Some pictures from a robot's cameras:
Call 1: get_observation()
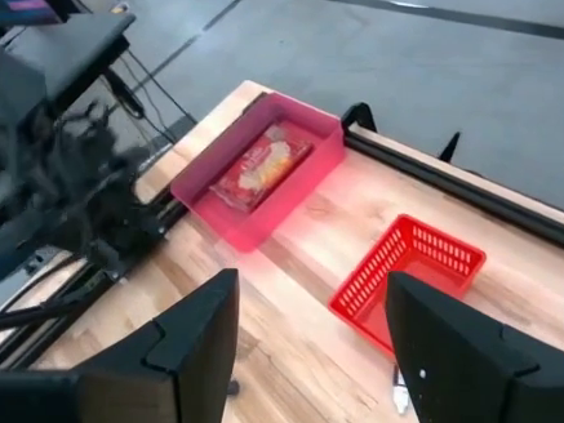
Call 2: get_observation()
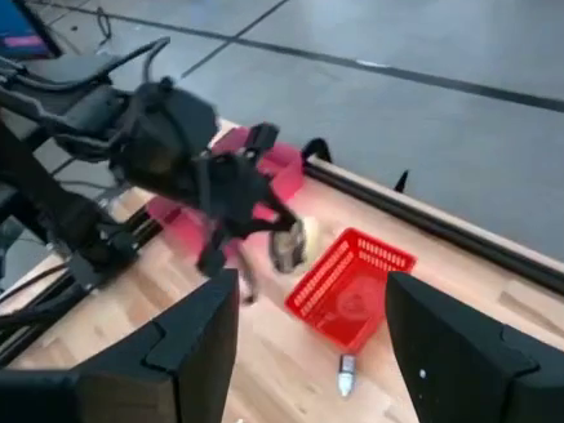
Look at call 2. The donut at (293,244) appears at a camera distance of 51.5 cm.
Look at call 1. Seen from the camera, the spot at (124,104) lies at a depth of 164.1 cm.
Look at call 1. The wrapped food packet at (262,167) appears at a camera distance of 72.9 cm.
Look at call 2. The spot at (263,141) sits 46.2 cm from the camera.
